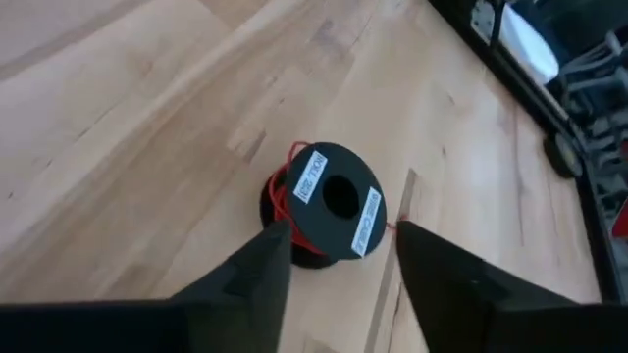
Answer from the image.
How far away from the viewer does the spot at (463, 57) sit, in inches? 18.2 in.
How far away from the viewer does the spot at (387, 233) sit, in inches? 9.2 in.
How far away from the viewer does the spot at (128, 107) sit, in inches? 6.4 in.
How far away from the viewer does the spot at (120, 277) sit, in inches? 5.2 in.
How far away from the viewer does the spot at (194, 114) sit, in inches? 7.2 in.
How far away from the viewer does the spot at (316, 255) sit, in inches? 7.3 in.
